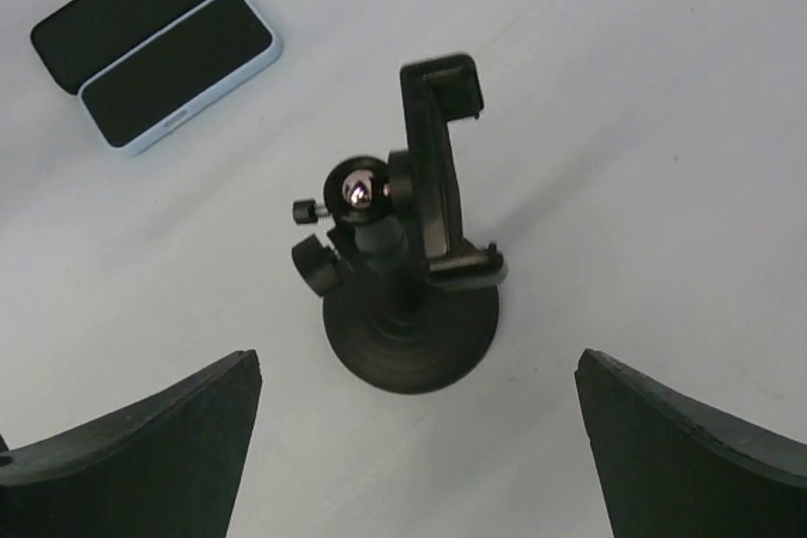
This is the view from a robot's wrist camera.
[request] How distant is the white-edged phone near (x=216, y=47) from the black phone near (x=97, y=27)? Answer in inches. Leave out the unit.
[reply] 4.1
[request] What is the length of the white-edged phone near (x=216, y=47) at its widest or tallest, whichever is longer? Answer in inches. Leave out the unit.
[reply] 5.8
